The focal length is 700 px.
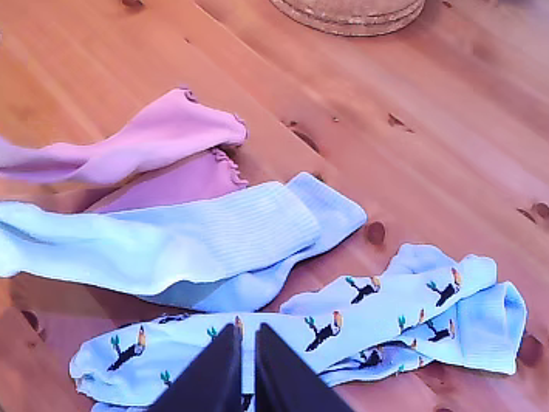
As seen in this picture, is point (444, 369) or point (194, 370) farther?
point (444, 369)

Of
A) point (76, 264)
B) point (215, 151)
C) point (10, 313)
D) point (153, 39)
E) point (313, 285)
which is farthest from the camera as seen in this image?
point (153, 39)

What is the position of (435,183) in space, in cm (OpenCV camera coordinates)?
(13.5, -1.9, 59.8)

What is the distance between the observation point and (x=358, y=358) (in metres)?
0.459

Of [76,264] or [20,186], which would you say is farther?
[20,186]

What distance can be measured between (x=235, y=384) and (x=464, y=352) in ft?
1.312

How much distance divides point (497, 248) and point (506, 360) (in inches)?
4.27

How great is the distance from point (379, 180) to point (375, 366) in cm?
17.9

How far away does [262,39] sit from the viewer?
0.694m

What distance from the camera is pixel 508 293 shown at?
503mm

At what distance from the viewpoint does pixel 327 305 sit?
0.450 metres

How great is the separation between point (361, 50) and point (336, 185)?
190mm

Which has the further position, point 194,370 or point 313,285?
point 313,285

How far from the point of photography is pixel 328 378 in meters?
0.450

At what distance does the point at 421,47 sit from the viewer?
2.370ft

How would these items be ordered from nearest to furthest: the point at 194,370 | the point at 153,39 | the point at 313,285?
the point at 194,370, the point at 313,285, the point at 153,39

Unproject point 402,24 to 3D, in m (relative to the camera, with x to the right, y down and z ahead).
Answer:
(0.133, -0.189, 0.735)

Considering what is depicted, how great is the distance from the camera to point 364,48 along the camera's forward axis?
2.320 feet

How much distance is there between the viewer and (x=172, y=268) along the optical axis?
0.429m

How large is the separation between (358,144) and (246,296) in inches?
7.99

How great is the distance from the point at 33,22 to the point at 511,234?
47.4cm

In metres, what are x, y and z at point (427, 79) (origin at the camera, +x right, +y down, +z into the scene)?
(0.148, -0.123, 0.689)

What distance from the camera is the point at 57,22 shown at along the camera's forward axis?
2.187 ft
